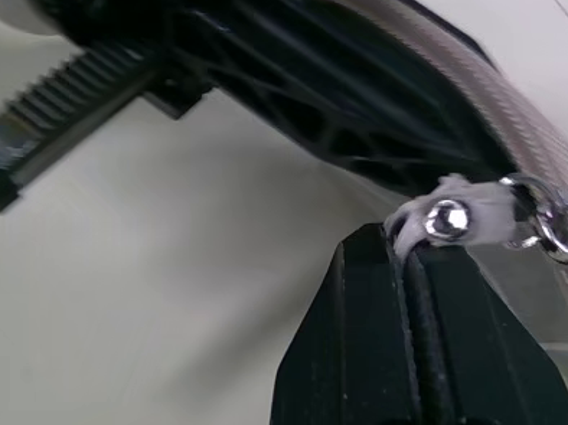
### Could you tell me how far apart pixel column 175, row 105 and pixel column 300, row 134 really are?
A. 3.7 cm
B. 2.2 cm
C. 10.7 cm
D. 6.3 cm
A

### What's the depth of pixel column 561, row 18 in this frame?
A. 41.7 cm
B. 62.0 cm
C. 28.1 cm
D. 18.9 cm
C

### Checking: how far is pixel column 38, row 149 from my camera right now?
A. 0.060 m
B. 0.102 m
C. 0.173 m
B

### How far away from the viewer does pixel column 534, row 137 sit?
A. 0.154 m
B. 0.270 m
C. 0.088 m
C

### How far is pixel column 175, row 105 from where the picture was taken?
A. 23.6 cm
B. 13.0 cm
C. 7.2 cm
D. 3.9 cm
B

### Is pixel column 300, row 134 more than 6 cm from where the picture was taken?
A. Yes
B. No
A

